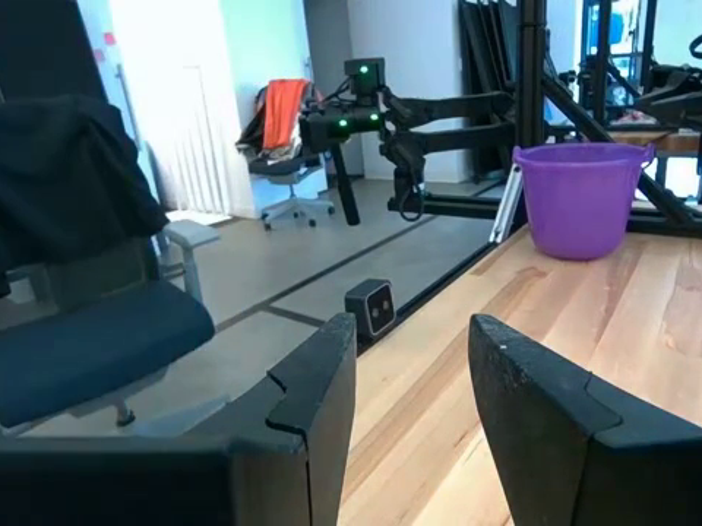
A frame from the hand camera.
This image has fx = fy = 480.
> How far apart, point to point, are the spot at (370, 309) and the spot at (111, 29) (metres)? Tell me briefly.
Taking depth into account, the spot at (370, 309) and the spot at (111, 29) are 4.61 m apart.
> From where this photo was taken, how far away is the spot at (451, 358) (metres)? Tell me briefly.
The spot at (451, 358) is at a depth of 0.40 m.
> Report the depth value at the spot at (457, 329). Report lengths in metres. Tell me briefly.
Seen from the camera, the spot at (457, 329) lies at a depth of 0.44 m.
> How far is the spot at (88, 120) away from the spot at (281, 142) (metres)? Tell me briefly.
The 3D distance between the spot at (88, 120) and the spot at (281, 142) comes to 2.67 m.
